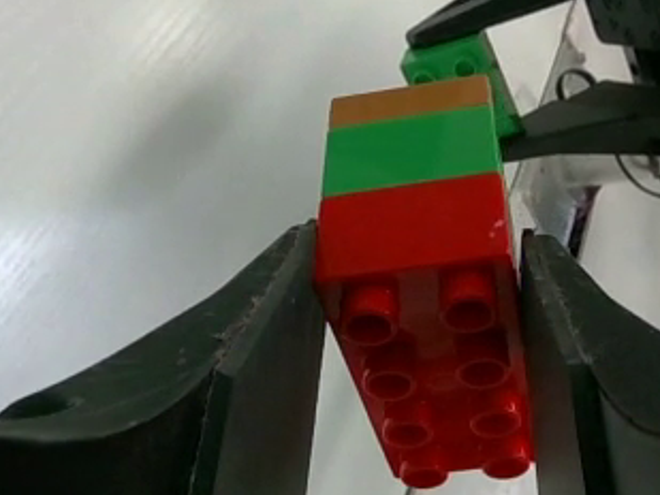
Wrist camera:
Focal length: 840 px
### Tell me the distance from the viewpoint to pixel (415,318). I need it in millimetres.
Roughly 139mm from the viewpoint.

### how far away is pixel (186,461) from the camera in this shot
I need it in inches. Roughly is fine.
About 3in from the camera.

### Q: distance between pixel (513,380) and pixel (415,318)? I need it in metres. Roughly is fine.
It's about 0.02m.

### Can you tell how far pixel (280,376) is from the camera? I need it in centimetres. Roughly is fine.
About 11cm from the camera.

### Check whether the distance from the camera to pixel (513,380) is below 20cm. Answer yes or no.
Yes.

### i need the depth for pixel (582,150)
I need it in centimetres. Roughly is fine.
About 30cm from the camera.

